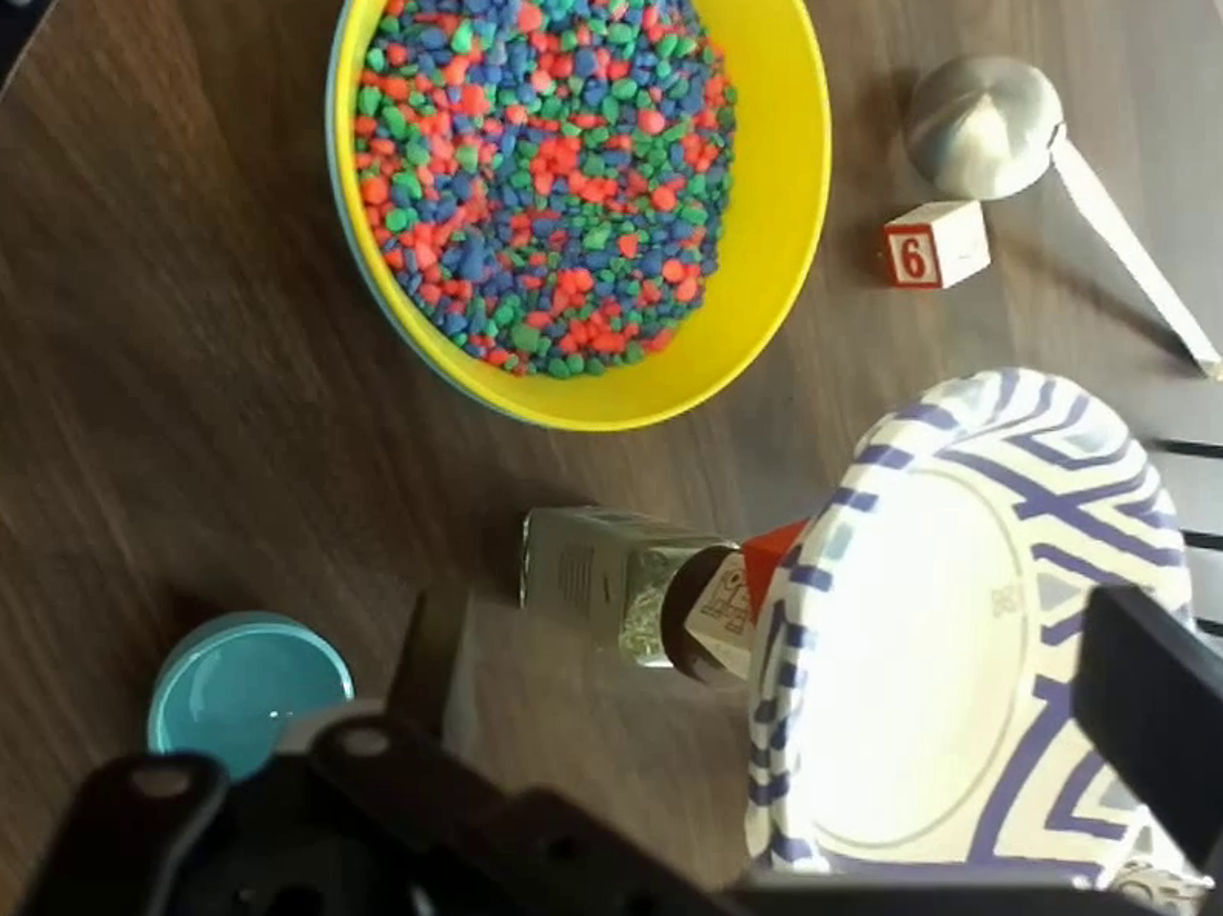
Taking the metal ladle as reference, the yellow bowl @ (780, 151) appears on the left side in the photo.
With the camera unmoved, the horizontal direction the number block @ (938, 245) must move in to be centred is left.
